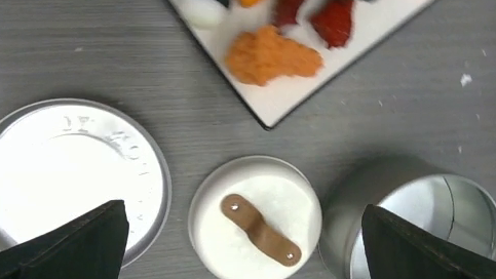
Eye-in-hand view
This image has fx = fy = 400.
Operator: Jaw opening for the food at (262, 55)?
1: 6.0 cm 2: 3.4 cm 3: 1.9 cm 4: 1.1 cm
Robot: 2: 3.4 cm
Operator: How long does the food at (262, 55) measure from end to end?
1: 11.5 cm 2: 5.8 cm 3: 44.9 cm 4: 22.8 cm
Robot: 2: 5.8 cm
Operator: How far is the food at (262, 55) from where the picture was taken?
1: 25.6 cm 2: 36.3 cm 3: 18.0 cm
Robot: 1: 25.6 cm
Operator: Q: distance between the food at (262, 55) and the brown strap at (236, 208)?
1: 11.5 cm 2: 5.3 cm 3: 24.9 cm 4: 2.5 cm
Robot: 1: 11.5 cm
